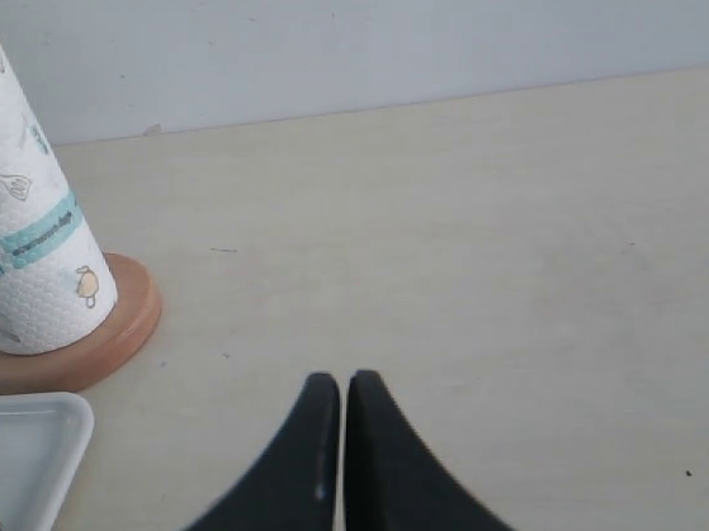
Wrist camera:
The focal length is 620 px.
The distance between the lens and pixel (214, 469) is 320 mm.
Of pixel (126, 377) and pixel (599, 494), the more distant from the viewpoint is pixel (126, 377).
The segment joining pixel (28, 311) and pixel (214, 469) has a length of 141 mm.
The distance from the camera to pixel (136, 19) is 591 mm.
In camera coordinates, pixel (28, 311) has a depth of 354 mm.
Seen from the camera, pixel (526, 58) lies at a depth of 621 mm.
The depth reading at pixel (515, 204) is 478 mm.
